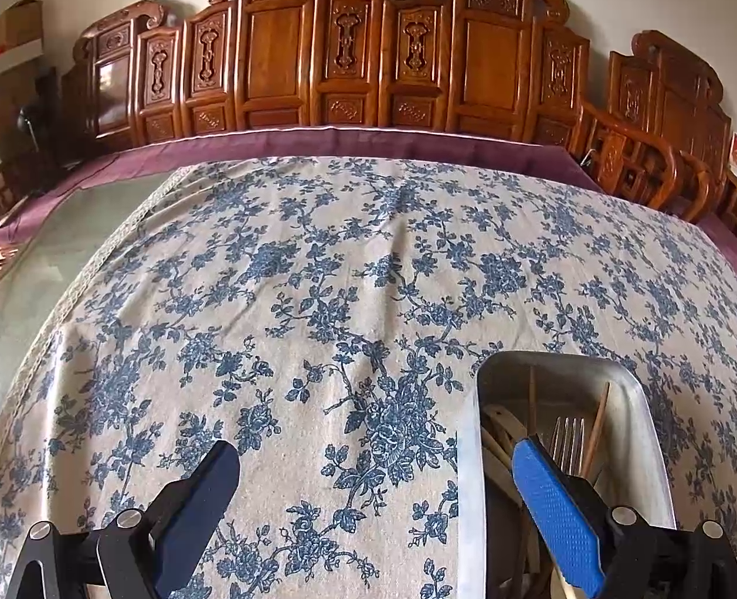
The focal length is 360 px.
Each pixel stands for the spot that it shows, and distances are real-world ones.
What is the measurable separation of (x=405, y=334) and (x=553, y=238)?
0.258 m

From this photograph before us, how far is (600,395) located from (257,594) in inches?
10.08

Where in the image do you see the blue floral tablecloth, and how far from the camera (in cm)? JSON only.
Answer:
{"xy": [319, 296], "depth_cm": 31.1}

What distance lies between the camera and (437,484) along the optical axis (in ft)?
0.633

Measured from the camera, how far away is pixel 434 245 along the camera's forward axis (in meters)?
0.372

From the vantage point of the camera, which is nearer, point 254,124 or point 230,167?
point 230,167

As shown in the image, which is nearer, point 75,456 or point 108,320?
point 75,456

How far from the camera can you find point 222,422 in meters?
0.219

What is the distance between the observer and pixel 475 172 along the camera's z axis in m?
0.533

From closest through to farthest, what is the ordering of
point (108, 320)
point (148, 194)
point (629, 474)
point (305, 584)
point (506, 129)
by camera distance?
point (305, 584), point (629, 474), point (108, 320), point (148, 194), point (506, 129)

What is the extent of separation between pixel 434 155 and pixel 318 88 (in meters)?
0.480

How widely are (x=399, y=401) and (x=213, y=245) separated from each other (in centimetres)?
26.8

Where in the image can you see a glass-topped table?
[55,273]

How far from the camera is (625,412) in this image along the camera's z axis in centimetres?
19.0

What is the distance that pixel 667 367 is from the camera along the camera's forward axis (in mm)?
258

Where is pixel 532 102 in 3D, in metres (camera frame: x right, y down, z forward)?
(0.528, -0.673, 0.981)

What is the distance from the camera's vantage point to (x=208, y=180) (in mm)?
497

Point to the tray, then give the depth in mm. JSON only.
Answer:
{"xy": [654, 449], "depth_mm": 151}

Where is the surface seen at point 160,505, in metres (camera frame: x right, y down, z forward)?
(-0.053, 0.049, 0.068)

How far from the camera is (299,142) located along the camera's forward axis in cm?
93.5
